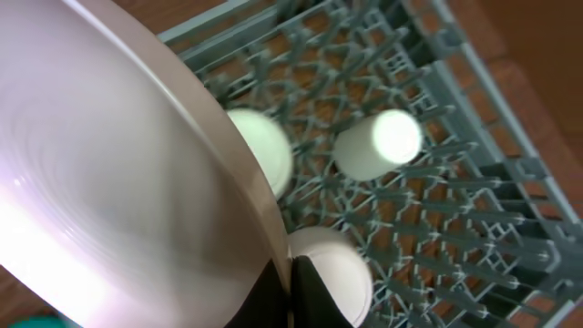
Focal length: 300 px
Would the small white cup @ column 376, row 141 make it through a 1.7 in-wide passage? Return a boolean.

false

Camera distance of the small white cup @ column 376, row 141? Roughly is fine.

about 0.29 m

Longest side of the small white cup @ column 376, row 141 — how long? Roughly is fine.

about 0.10 m

